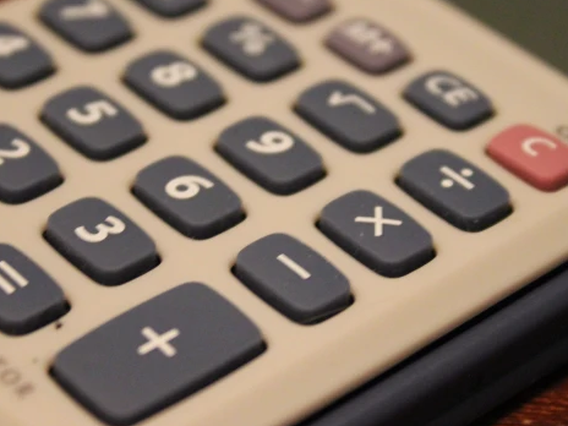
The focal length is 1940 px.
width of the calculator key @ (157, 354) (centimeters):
1.0
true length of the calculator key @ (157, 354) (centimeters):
1.9
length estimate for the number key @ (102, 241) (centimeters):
1.2
